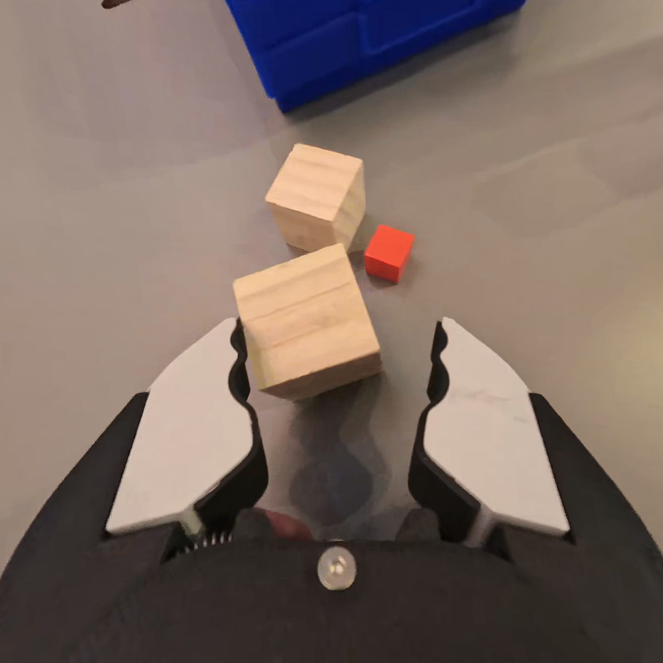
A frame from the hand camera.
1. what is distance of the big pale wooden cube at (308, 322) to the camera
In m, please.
approx. 0.130 m
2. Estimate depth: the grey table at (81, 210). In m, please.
approx. 0.238 m
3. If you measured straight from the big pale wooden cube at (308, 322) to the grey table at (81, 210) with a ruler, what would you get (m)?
approx. 0.217 m
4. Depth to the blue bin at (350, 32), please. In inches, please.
approx. 7.4 in
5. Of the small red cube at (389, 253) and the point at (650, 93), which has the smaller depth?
the small red cube at (389, 253)
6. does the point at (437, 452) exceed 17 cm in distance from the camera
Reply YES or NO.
NO
